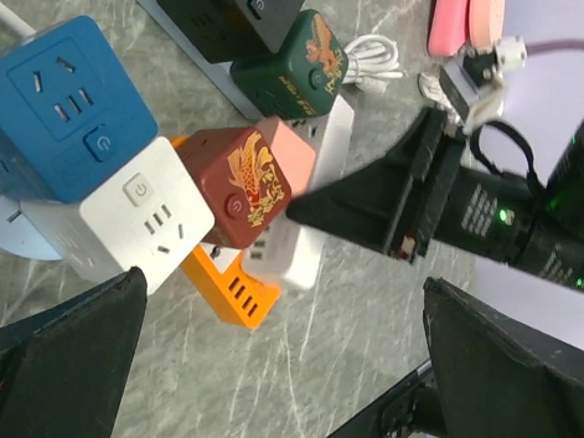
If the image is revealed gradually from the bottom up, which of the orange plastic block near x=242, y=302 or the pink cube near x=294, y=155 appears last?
the pink cube
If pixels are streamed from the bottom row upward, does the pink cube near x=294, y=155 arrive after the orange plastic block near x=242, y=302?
yes
